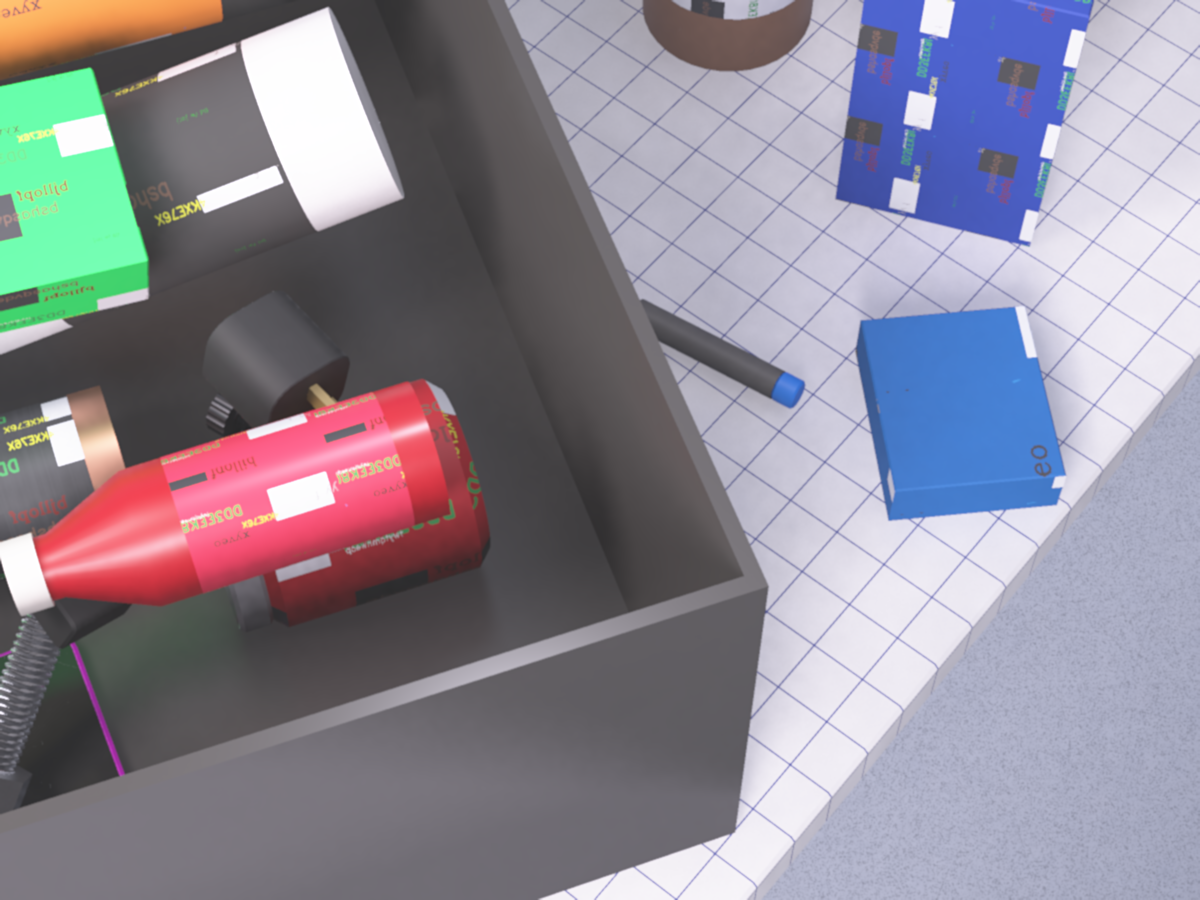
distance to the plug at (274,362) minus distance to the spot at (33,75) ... -0.24 m.
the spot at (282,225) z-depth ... 1.07 m.
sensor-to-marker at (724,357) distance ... 1.16 m.
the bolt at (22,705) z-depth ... 1.02 m.
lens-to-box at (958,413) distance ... 1.13 m.
